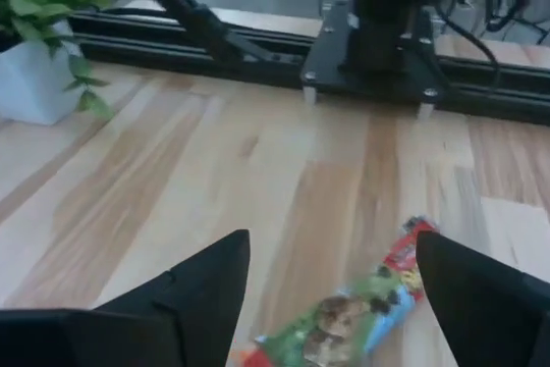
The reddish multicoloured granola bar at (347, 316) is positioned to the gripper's right.
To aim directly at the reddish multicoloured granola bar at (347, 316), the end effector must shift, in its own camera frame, down.
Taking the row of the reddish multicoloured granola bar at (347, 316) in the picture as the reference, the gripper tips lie above it.
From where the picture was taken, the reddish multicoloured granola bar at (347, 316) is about 15.4 cm away.
